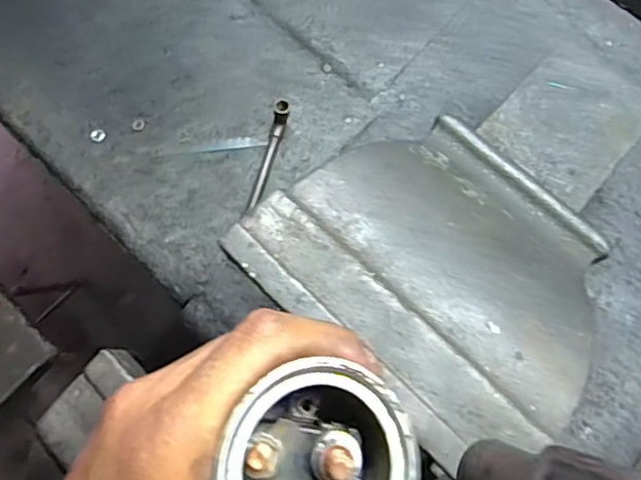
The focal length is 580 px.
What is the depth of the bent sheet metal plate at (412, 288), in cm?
34.0
